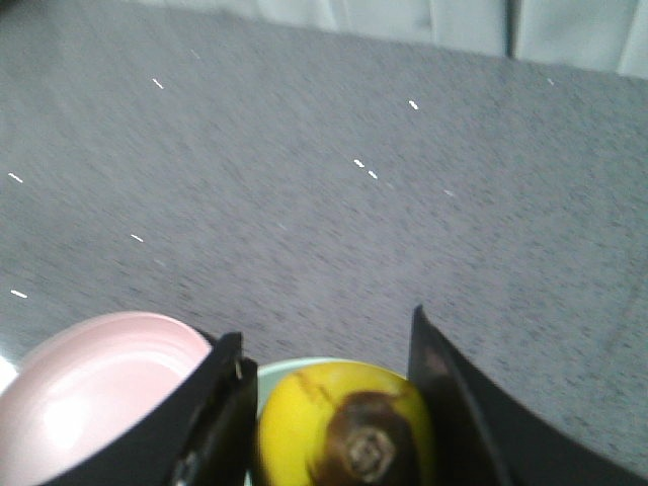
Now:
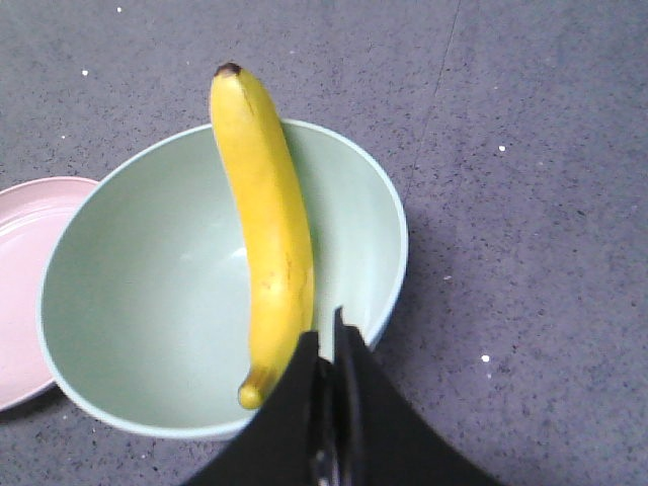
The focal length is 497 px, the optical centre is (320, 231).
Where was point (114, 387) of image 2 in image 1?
out of view
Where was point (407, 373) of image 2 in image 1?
out of view
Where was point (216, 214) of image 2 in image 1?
hidden
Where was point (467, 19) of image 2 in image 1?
out of view
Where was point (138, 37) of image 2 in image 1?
[278, 129]
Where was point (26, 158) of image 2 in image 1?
[141, 258]
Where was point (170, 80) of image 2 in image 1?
[301, 194]
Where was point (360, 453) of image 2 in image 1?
on the gripper
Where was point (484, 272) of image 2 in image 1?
out of view
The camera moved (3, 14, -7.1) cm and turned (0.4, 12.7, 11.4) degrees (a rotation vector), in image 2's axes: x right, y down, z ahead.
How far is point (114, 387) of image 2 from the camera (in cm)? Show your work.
Same point in image 1: out of view, so can't triangulate
Depth ~ 25.7 cm
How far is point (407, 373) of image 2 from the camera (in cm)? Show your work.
Same point in image 1: out of view, so can't triangulate
Depth ~ 30.9 cm
